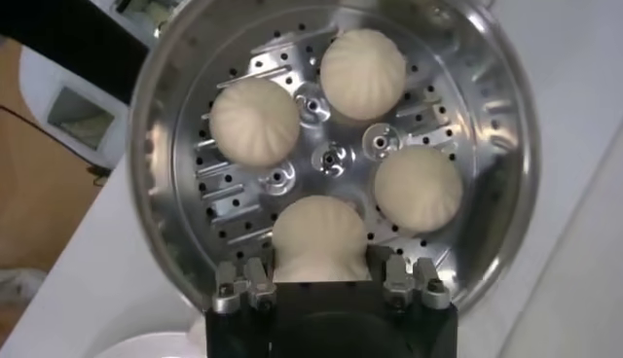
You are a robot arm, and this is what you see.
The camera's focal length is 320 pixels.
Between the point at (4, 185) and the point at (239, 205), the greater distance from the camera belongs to the point at (4, 185).
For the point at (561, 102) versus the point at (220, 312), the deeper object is the point at (561, 102).
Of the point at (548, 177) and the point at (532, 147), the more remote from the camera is the point at (548, 177).
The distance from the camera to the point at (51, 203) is 116.3 cm.
